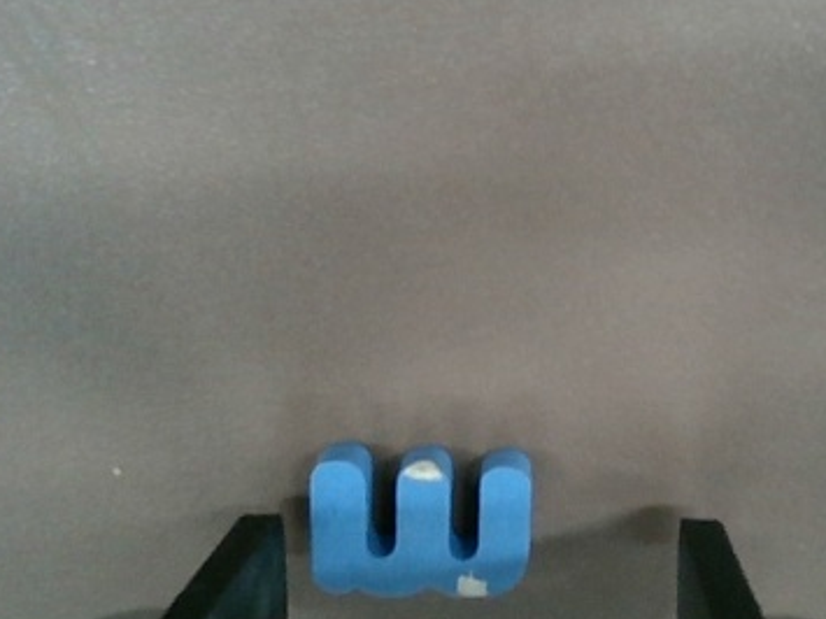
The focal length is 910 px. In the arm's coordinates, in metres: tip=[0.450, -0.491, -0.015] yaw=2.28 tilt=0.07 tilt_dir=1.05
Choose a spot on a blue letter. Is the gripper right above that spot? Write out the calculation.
Blue letter: pixel (417, 522)
Where the gripper would land: (479, 588)
Error right in the image ≈ -0.009 m
Error up in the image ≈ 0.021 m
Image right, in the arm's axes = (cos(yaw), sin(yaw)) = (cos(2.28), sin(2.28)) = (-0.651, 0.759)
Image up, in the arm's axes = (-sin(yaw), cos(yaw)) = (-0.759, -0.651)
Move = error right · image right + error up · image up = -0.009 · (-0.651, 0.759) + 0.021 · (-0.759, -0.651) = (-0.010, -0.021) m
Target = tip + move = (0.450, -0.491) + (-0.010, -0.021) = (0.440, -0.512) m
Length of the move = √((-0.010)² + (-0.021)²) = 0.023 m
Lined up (within 0.02 m)? 0.023 ≥ 0.02, so no
